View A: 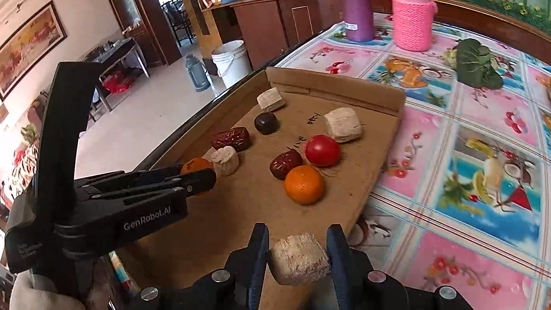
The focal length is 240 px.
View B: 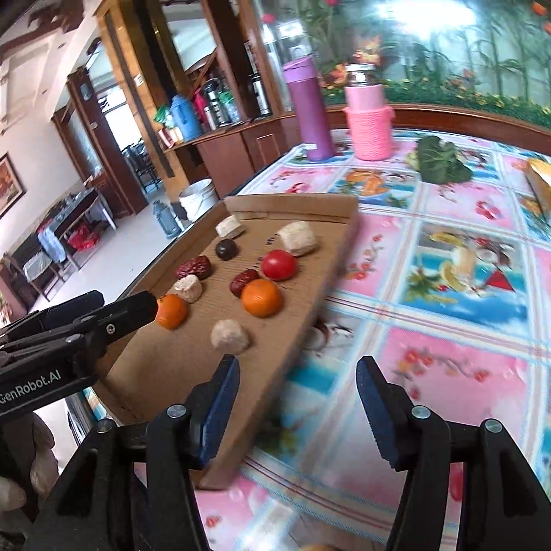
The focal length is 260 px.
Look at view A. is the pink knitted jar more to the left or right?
right

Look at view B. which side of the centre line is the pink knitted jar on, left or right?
right

